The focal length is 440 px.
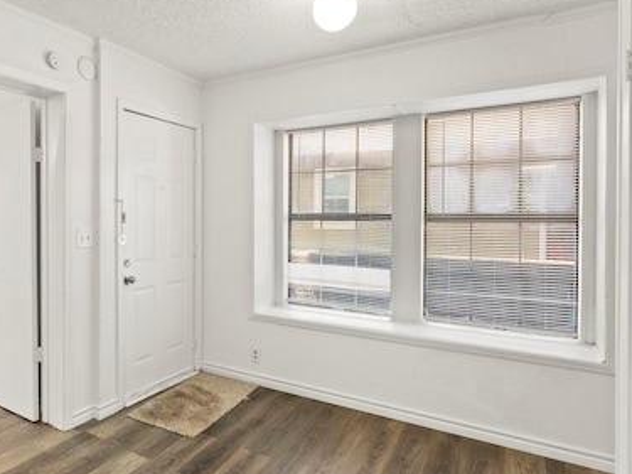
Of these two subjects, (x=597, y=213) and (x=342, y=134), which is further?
(x=342, y=134)

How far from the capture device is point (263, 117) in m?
3.43

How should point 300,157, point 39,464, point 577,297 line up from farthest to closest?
point 300,157
point 577,297
point 39,464

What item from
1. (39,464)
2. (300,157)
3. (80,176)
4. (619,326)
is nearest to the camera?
(619,326)

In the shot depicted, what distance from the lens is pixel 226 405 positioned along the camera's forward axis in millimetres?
3138

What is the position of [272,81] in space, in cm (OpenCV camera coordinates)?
(-36, -121, 339)

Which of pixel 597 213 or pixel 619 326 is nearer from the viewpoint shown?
pixel 619 326

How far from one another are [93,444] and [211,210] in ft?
6.27

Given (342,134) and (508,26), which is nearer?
(508,26)

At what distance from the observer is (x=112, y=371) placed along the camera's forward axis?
9.38 ft

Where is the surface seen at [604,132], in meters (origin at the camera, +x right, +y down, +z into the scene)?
(1.55, -0.59, 2.78)

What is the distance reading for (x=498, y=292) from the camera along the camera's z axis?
10.6 ft

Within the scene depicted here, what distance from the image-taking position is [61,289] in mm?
2536

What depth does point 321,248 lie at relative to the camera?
12.2ft

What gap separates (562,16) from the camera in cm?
270

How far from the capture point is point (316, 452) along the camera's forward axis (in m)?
2.66

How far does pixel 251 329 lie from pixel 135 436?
1.21m

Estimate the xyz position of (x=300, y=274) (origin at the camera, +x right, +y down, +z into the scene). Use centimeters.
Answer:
(-16, 31, 380)

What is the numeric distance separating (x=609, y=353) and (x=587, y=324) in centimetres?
33

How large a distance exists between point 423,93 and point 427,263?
46.5 inches

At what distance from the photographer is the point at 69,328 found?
258 centimetres

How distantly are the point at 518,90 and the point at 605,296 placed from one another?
1238mm

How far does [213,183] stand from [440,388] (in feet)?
7.29
